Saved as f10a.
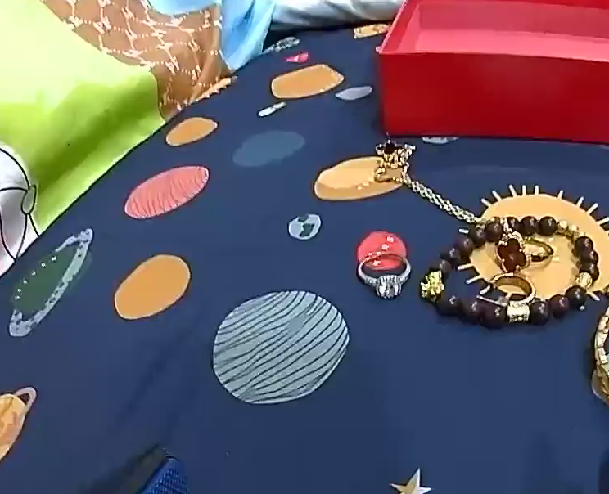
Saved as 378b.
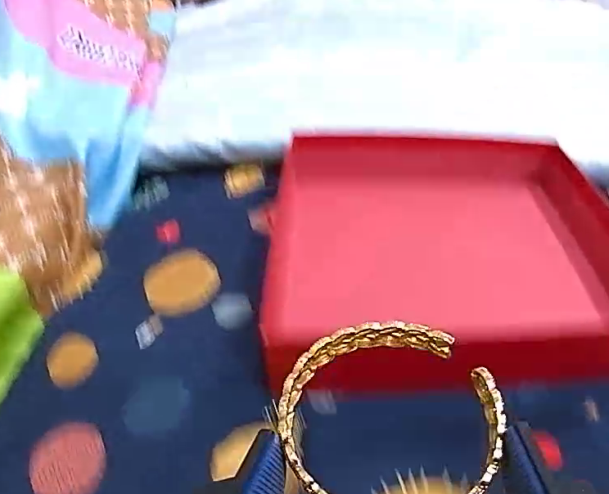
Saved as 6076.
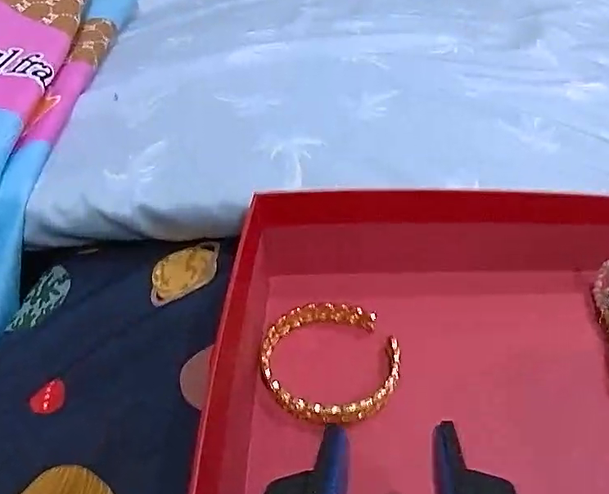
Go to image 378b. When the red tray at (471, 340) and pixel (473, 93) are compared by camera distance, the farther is pixel (473, 93).
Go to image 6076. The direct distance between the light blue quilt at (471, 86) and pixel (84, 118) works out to 28.1 cm.
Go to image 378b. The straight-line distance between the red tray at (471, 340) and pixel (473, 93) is 40.6 cm.
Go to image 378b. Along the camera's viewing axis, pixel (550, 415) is 24.1 cm out.
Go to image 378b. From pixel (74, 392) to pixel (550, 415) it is 27.9 cm.
